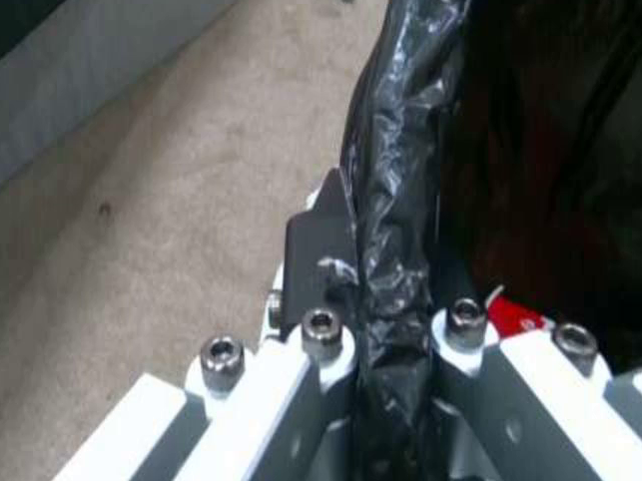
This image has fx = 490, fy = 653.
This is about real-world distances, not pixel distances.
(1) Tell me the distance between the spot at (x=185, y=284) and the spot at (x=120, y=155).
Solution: about 0.205 meters
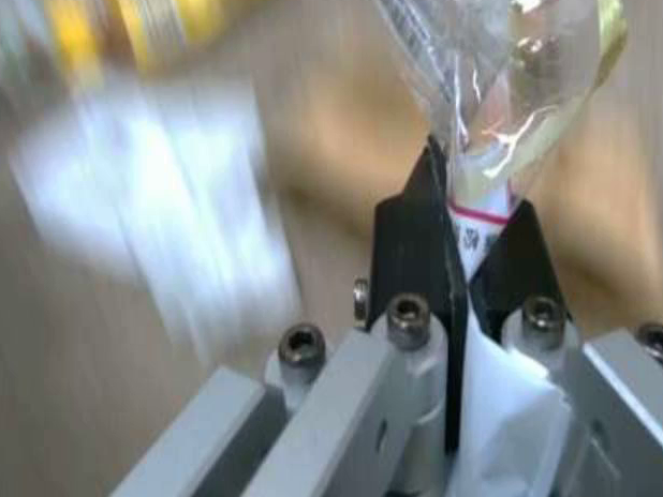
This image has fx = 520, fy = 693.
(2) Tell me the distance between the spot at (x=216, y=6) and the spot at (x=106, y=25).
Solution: about 0.070 meters
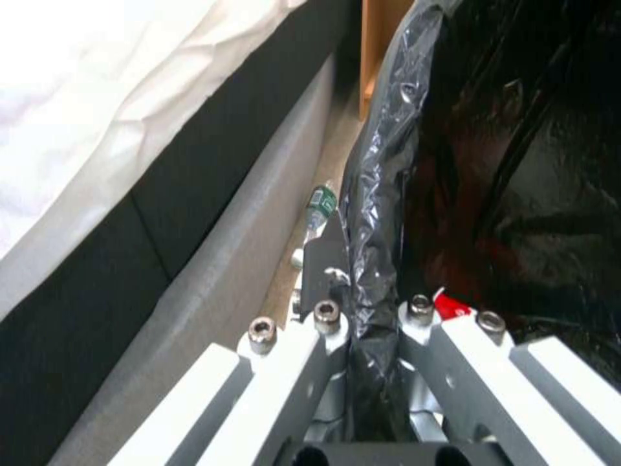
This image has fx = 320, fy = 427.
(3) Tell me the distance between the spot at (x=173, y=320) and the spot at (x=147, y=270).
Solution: about 0.056 meters
